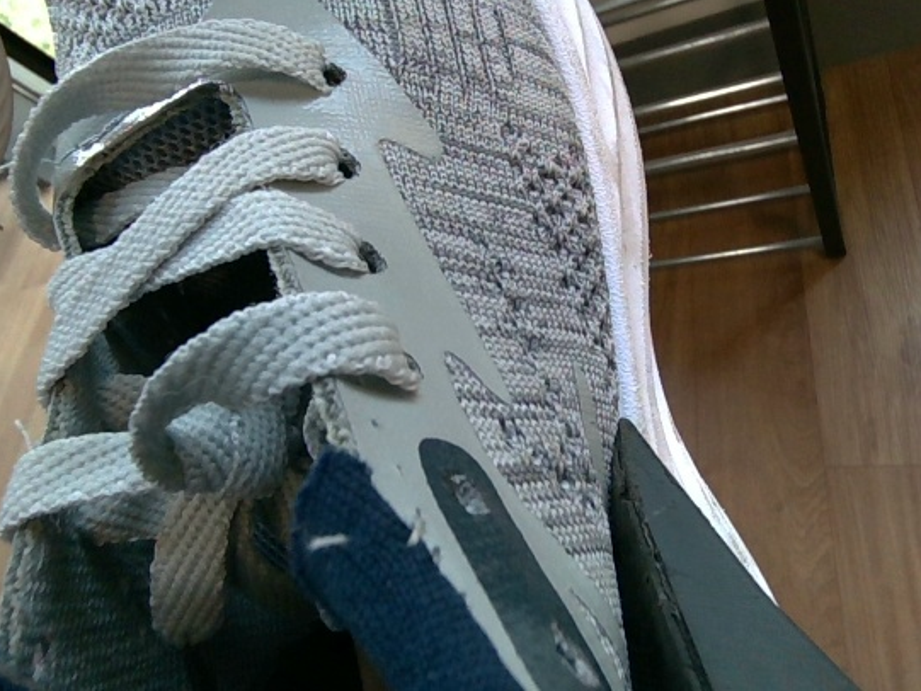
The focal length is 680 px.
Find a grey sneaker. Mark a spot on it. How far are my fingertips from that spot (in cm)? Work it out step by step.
Where the fingertips would meet: pixel (595, 443), depth ≈ 10.0 cm
Grey sneaker: pixel (327, 380), depth ≈ 6.0 cm
Forward = object depth - fingertip depth = 6.0 - 10.0 = -4.0 cm
Right of the fingertips ≈ -2.7 cm
Down from the fingertips ≈ -1.5 cm
Distance = √(forward² + right² + down²) = √((-4.0)² + (-2.7)² + (-1.5)²) = 5.1 cm
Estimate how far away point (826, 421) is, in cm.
54.4
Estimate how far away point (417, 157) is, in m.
0.085
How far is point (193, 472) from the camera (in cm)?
6.6
